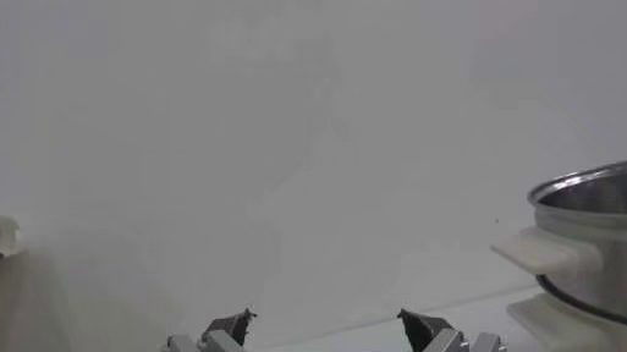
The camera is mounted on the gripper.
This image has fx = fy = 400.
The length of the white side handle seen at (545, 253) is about 2.8 inches.
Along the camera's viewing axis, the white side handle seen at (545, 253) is 11.2 inches out.
